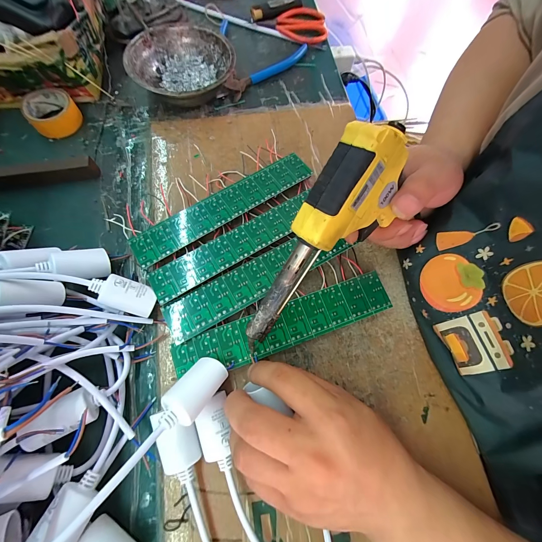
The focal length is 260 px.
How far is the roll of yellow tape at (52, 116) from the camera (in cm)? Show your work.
Opposite edges: (21, 112), (81, 112)
True size ≈ 7.1 cm
Apparent size = 81 - 21 = 60 px
Distance from the camera = focal length × true size / apparent size = 260 × 7.1 / 60 = 30.8 cm
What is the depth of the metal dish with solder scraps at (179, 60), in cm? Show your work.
Opposite edges: (122, 63), (236, 63)
True size ≈ 14.2 cm
Apparent size = 236 - 122 = 114 px
Distance from the camera = focal length × true size / apparent size = 260 × 14.2 / 114 = 32.4 cm
